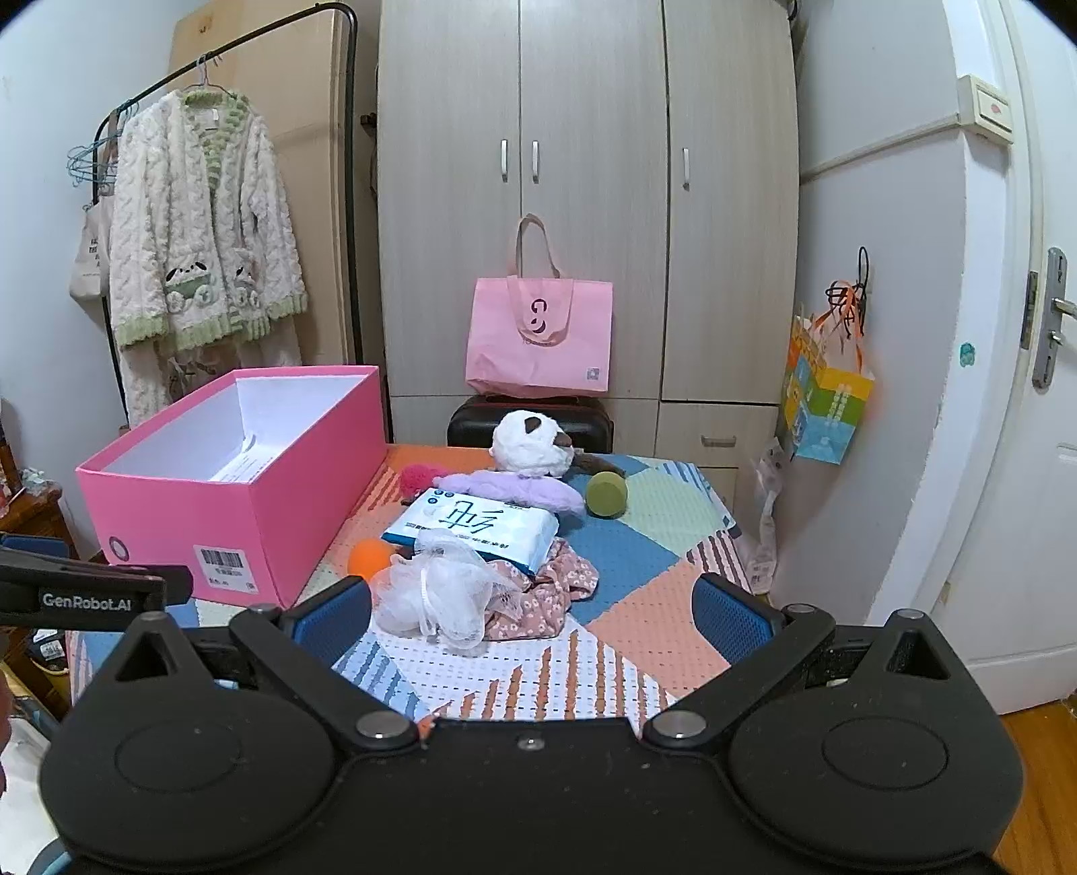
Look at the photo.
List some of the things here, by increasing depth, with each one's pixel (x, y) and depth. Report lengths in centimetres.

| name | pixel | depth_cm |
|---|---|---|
| orange ball | [369, 556] | 35.1 |
| pink floral cloth | [565, 577] | 35.7 |
| white tissue pack | [523, 537] | 37.5 |
| purple plush toy | [550, 493] | 41.7 |
| pink box | [186, 410] | 45.7 |
| green cylindrical object | [606, 492] | 45.8 |
| colorful gift bag | [828, 381] | 77.5 |
| white fluffy cardigan | [203, 250] | 88.3 |
| black suitcase | [590, 429] | 107.0 |
| pink tote bag | [528, 338] | 108.7 |

